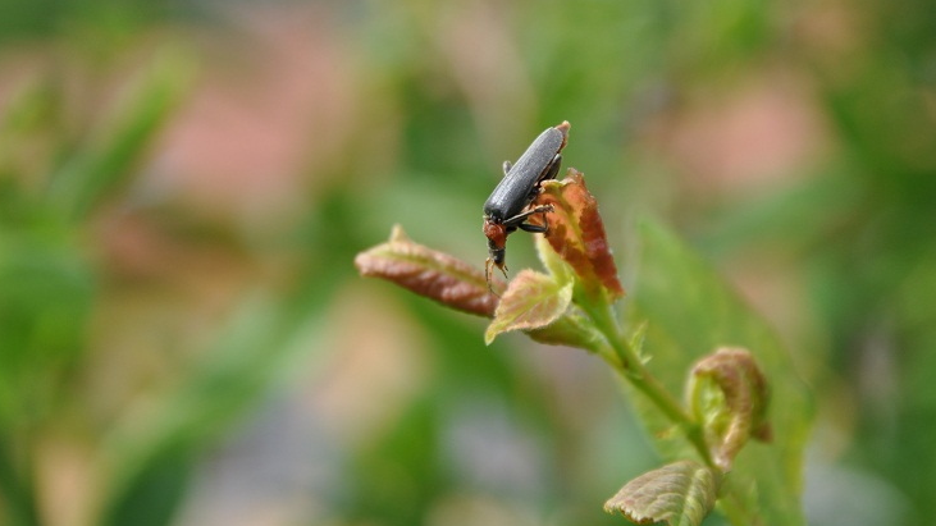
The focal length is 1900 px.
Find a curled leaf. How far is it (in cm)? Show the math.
Location: (428, 274)
Edge pixels: (364, 250), (497, 301)
Span in the image = sqrt((497 - 364)^2 + (301 - 250)^2) = 142 px
Real span: about 1.1 cm
Distance from the camera = focal length * real span / span in the image = 1900 * 1.1 / 142 = 14.7 cm
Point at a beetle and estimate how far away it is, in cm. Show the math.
Location: (521, 195)
Edge pixels: (485, 284), (561, 122)
Span in the image = sqrt((561 - 485)^2 + (284 - 122)^2) = 179 px
Real span: about 1.5 cm
Distance from the camera = focal length * real span / span in the image = 1900 * 1.5 / 179 = 15.9 cm
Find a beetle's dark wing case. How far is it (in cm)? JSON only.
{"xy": [524, 174], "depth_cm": 15.9}
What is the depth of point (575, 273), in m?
0.148
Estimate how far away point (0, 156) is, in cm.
22.9
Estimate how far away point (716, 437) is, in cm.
15.3
